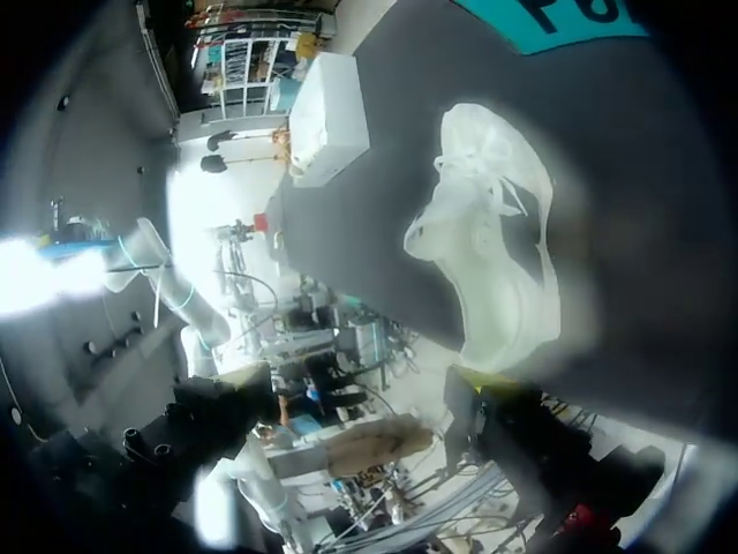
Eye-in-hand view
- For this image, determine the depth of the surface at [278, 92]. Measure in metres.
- 2.626 m.
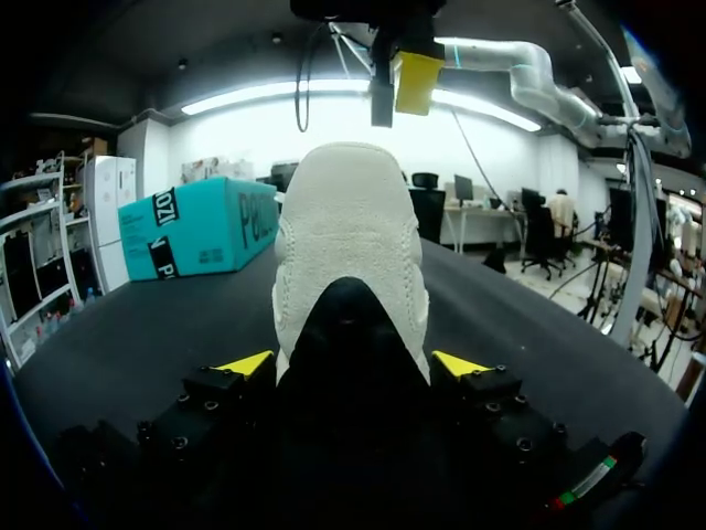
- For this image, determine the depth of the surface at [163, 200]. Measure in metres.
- 0.288 m.
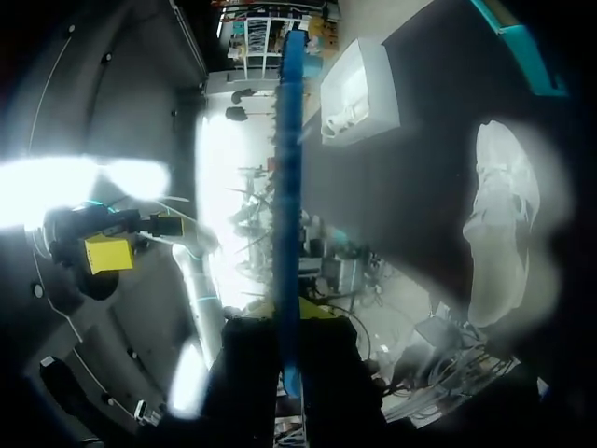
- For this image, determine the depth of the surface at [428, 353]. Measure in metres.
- 0.690 m.
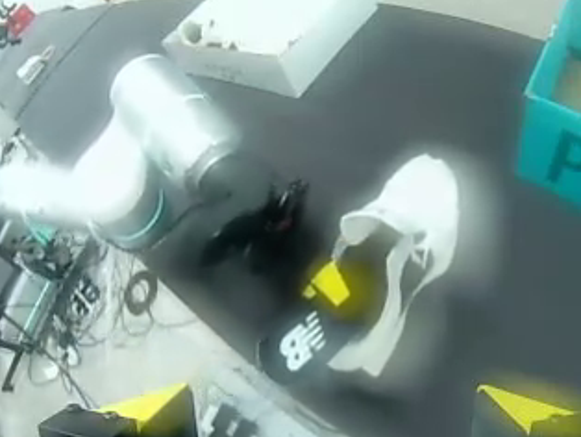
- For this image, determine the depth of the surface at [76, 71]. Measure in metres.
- 1.251 m.
